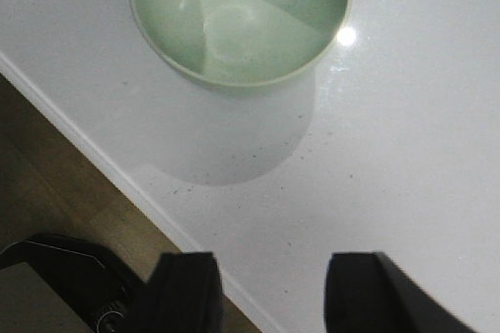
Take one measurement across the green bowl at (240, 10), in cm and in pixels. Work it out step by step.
True size ~ 12.4 cm
Edges: (133, 10), (346, 10)
Size in the image = 346 - 133 = 213 px
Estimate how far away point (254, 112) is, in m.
0.337
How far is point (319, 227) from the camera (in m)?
0.317
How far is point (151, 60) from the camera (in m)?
0.345
